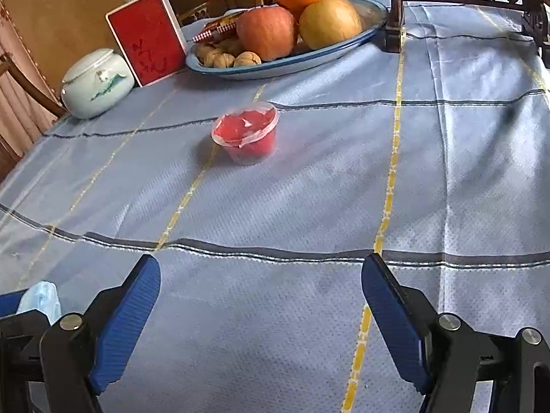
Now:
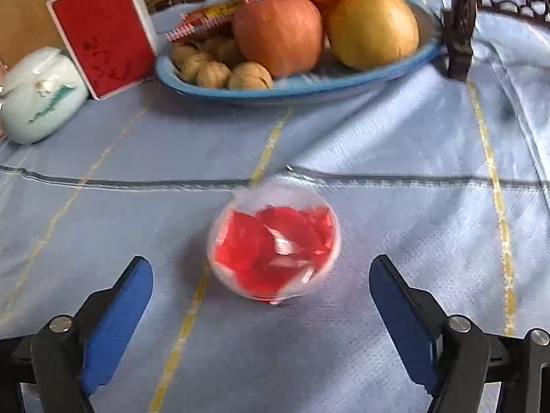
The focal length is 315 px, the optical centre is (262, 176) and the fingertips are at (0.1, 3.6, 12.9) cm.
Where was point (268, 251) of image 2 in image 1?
[240, 127]
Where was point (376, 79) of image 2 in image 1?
[326, 53]
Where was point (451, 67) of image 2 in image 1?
[387, 43]
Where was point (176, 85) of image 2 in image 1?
[199, 69]
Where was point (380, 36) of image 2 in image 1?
[328, 26]
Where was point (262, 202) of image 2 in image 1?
[241, 110]
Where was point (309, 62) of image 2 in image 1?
[286, 49]
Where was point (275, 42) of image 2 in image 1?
[262, 37]
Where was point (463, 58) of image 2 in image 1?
[392, 34]
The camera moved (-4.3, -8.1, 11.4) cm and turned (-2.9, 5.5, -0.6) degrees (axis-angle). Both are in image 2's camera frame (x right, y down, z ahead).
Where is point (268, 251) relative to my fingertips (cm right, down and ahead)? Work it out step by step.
Same point in image 1: (240, 127)
Lens distortion: small
Corrected for the turn = (240, 127) rotated by (2.9, -5.5, 0.6) degrees = (210, 109)
Shift in y = 109 - 251 = -142 px
Pixels from centre = 109 - 176 = -67 px
Depth = (focal length * move down - pixels from centre * move ahead) / shift = (315 * (-8.1) - (-67) * 11.4) / (-142) = (-2551.5 - (-763.8)) / (-142) = -1787.7 / (-142) = 12.6 cm
Right of the camera = (x - centre x) * depth / focal length = (268 - 262) * 12.6 / 315 = 0.2 cm
Down from the camera = (y - centre y) * depth / focal length = (251 - 176) * 12.6 / 315 = 3.0 cm
From the fingertips = (right, down, depth) - fingertips = (0.2, 3.0, 12.6) - (0.1, 3.6, 12.9) = (0.1, -0.6, -0.3) cm
Would closing now pinch that exact spot? yes
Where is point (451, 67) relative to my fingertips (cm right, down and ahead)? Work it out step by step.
Same point in image 1: (387, 43)
Lens distortion: too large to triangulate
Estimated depth: about 22.2 cm
Right of the camera: about 16.1 cm
Down from the camera: about -9.2 cm
From the fingertips = (right, down, depth) - fingertips = (16.1, -9.2, 22.2) - (0.1, 3.6, 12.9) = (16.0, -12.8, 9.3) cm
Would closing now pinch that exact spot? no
